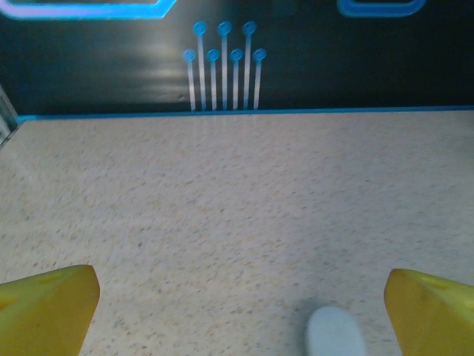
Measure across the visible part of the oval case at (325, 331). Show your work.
Real size: about 4.2 cm
Edge pixels: (305, 331), (361, 331)
Apparent size = 361 - 305 = 56 px
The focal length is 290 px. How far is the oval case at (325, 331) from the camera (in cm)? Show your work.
Distance from the camera = focal length * real size / apparent size = 290 * 4.2 / 56 = 21.8 cm
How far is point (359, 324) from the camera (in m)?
0.245
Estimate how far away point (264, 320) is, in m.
0.246
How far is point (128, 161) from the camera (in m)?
0.394
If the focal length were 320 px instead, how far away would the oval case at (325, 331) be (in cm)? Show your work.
Distance from the camera = focal length * real size / apparent size = 320 * 4.2 / 56 = 24.0 cm
